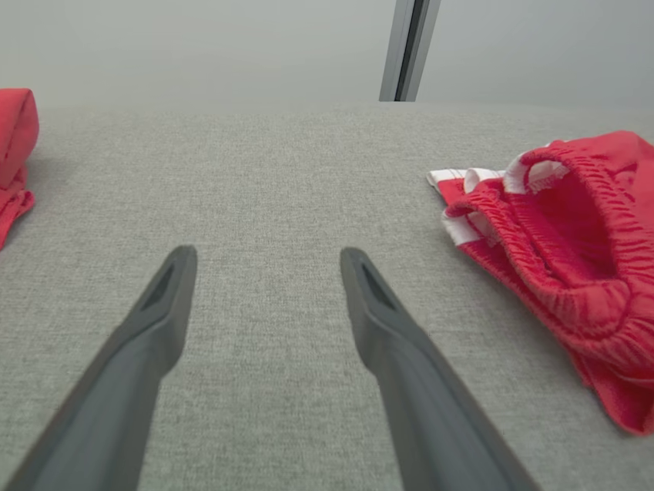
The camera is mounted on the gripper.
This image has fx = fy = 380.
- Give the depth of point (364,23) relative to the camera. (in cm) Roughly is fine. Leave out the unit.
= 61
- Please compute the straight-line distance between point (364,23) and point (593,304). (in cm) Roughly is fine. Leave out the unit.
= 60
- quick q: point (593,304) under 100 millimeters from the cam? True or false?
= false
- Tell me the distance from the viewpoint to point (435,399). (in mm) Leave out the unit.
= 67
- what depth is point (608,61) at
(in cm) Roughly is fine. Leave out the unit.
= 71
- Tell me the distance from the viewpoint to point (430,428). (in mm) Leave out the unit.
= 63
